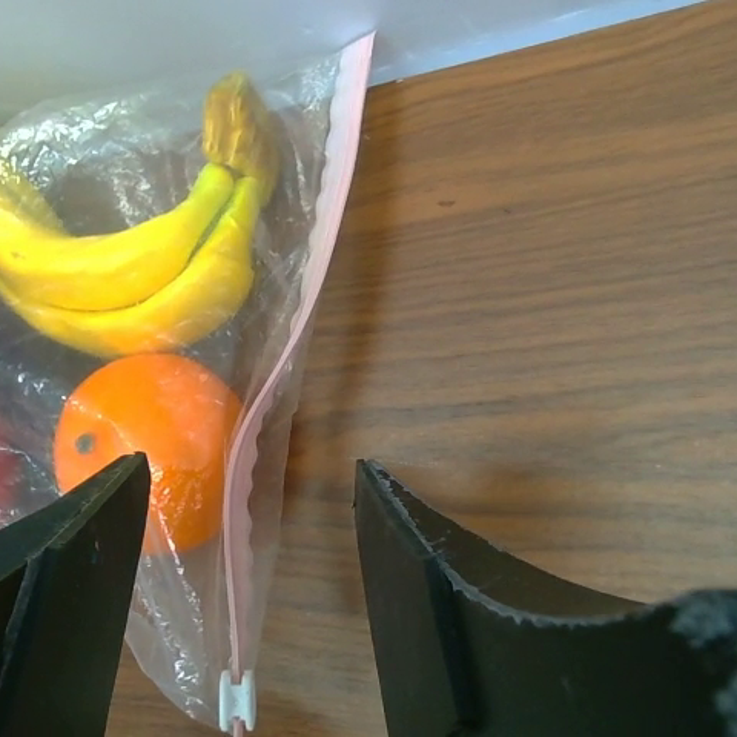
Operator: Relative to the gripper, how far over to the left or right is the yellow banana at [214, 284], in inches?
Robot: left: 0.7 in
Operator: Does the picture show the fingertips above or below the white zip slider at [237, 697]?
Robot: above
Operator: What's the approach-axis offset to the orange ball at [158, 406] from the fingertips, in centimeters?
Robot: approx. 5.0 cm
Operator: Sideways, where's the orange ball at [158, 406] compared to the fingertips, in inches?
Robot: left: 1.4 in
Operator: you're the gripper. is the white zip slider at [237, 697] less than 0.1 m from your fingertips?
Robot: yes
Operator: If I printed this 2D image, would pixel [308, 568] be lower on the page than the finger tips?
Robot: yes
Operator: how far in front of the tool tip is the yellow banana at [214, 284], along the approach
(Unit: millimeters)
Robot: approx. 100 mm
